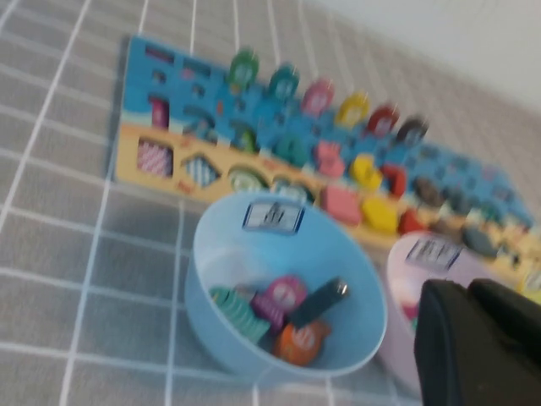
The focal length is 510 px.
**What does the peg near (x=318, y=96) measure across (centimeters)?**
roughly 2.5 centimeters

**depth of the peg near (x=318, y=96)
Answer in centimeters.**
roughly 47.4 centimeters

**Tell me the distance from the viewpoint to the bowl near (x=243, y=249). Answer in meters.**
roughly 0.326 meters

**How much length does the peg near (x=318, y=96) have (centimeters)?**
roughly 3.6 centimeters

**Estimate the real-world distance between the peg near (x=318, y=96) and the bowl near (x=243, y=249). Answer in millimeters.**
roughly 206 millimeters

